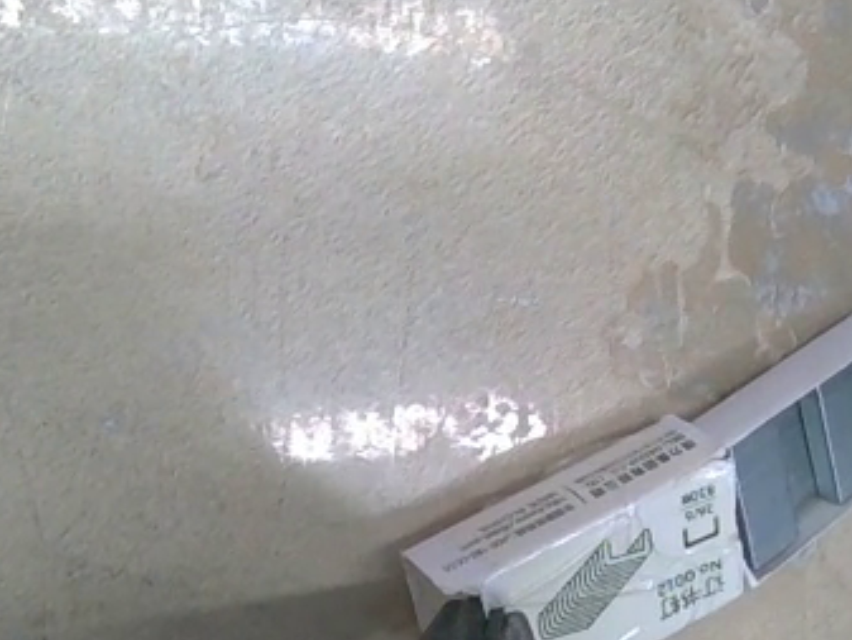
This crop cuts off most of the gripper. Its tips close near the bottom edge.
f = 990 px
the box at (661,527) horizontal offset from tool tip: right: 2.8 centimeters
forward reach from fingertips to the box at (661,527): 1.6 centimeters
